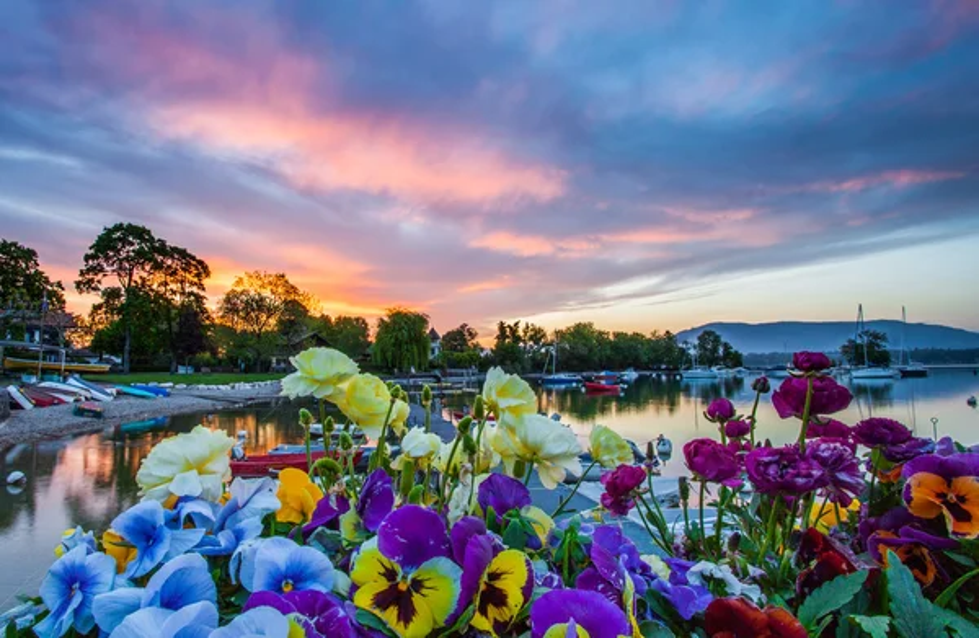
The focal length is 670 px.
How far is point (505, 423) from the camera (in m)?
0.542
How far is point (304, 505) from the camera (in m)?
0.497
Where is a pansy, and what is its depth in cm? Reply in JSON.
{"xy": [286, 568], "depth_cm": 38.6}
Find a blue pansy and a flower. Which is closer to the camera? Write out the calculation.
Blue pansy: pixel (152, 536), depth ~ 42.6 cm
Flower: pixel (186, 465), depth ~ 49.3 cm
Compare the depths: 42.6 < 49.3
Answer: blue pansy
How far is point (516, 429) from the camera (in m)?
0.531
